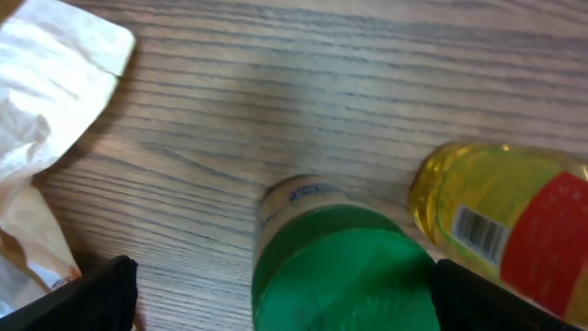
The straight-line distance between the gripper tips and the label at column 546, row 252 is 0.078 meters.
